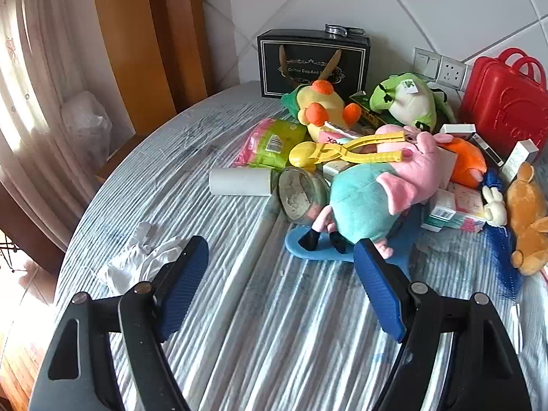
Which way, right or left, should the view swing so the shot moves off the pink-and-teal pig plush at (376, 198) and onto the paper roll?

left

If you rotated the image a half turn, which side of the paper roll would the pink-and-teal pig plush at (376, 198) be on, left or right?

left

